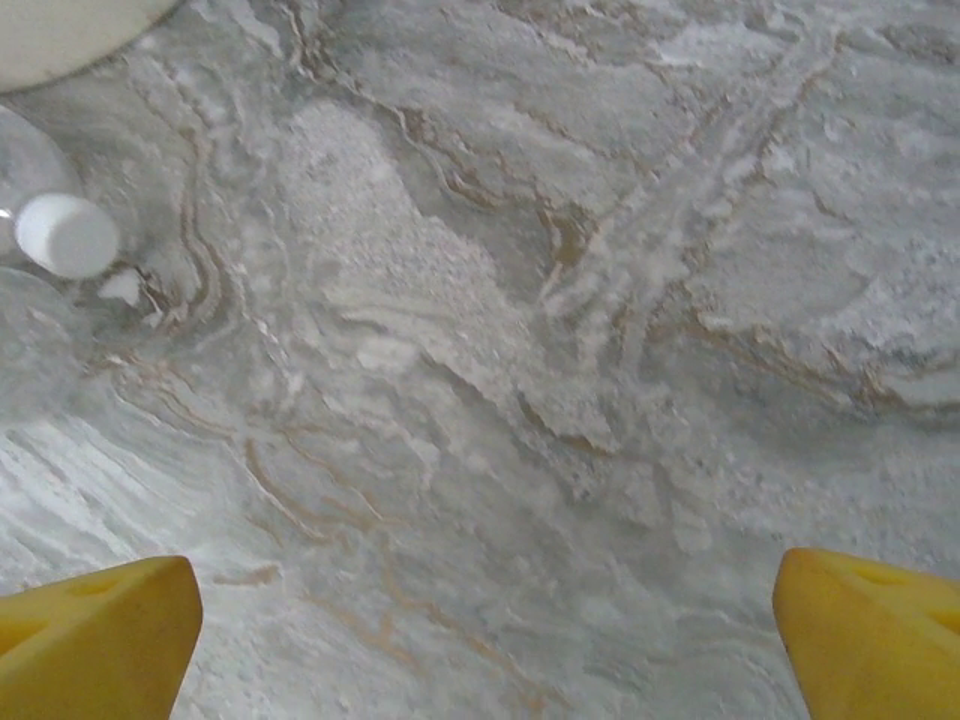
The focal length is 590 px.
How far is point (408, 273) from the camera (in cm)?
24.1
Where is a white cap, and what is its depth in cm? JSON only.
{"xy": [68, 236], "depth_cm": 22.5}
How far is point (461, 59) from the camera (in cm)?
28.9
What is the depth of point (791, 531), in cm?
18.0
